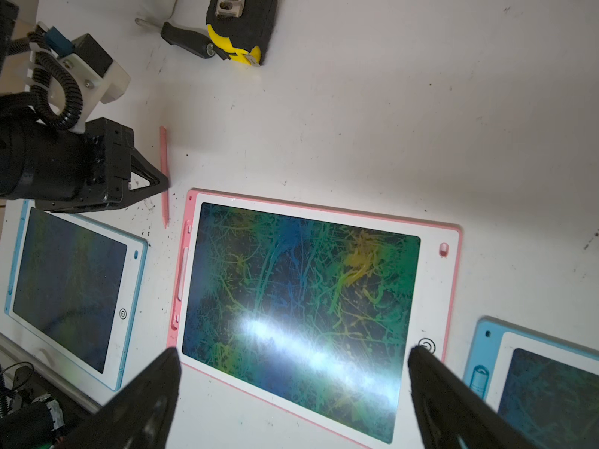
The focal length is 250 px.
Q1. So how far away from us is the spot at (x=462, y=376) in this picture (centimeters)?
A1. The spot at (x=462, y=376) lies at roughly 20.7 centimeters from the camera.

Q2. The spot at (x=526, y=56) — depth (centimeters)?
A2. The spot at (x=526, y=56) sits 20.2 centimeters from the camera.

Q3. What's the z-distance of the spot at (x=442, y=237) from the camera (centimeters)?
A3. The estimated depth of the spot at (x=442, y=237) from the camera is 21.6 centimeters.

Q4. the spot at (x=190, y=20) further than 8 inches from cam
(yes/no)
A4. yes

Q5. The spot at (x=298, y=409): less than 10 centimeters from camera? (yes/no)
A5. no

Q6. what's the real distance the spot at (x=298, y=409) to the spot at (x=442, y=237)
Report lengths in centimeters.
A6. The straight-line distance between the spot at (x=298, y=409) and the spot at (x=442, y=237) is 19.9 centimeters.

